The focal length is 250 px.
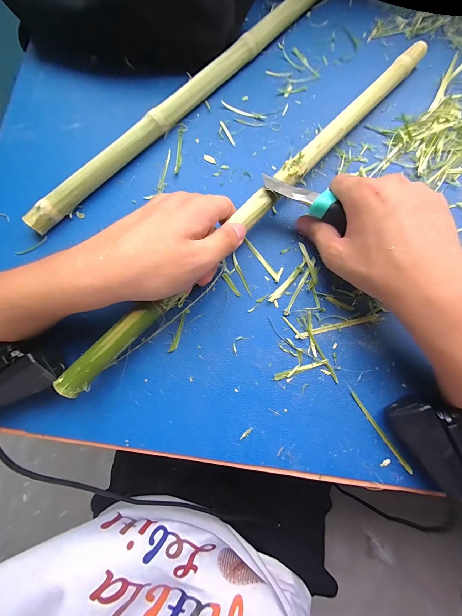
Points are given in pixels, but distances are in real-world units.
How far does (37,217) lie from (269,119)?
10.64 inches

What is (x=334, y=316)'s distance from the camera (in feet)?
0.798

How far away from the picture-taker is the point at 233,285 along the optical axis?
250 mm

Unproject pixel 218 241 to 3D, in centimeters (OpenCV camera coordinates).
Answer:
(-1.0, -5.2, 19.5)

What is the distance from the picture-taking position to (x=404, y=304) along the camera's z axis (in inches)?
7.24

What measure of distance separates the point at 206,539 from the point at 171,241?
364 mm

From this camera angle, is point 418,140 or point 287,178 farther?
point 418,140

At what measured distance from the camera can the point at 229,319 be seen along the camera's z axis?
0.798 feet

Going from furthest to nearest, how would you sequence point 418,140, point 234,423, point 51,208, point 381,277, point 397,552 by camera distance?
point 397,552 → point 418,140 → point 51,208 → point 234,423 → point 381,277

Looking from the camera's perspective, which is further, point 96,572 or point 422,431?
point 96,572

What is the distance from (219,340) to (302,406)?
0.097 metres

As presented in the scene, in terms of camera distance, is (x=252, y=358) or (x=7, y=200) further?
(x=7, y=200)

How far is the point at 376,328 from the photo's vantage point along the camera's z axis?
241 mm

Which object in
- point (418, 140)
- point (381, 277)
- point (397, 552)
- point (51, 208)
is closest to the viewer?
point (381, 277)

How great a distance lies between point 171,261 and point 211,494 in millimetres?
450

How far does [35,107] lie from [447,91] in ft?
1.570

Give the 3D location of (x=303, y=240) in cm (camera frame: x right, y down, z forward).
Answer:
(7.5, -7.0, 26.0)

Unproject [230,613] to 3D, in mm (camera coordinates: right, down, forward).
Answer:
(0, 282, 231)

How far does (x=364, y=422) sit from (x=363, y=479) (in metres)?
0.046

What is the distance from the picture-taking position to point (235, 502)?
438mm

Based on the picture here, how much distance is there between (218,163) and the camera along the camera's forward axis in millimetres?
279

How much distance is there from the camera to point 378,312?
243 mm

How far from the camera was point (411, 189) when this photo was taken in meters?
0.191
